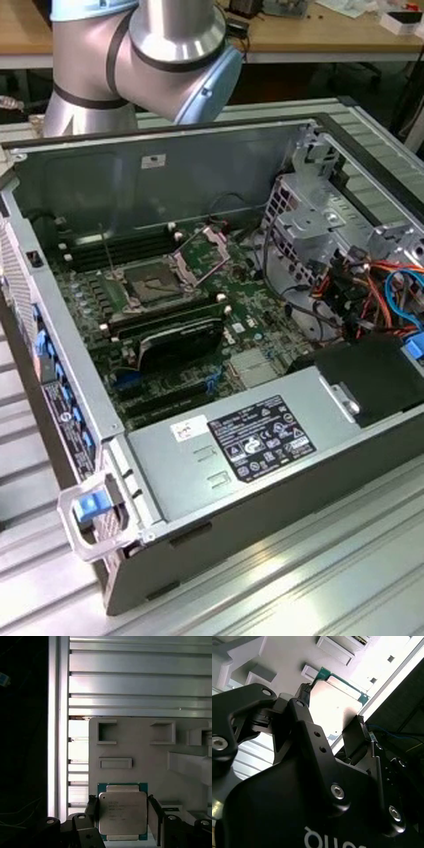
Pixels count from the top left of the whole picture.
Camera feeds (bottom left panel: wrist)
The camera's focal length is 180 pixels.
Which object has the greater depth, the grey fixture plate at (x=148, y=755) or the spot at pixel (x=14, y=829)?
That's the spot at pixel (x=14, y=829).
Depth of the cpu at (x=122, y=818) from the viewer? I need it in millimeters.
I'd say 148mm.
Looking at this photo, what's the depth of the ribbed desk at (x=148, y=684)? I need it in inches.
It's about 12.5in away.
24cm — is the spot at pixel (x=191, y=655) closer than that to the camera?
no
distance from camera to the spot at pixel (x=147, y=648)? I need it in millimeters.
Around 319mm.
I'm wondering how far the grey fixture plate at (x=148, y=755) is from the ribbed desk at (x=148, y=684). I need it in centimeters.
Just about 12.9cm.
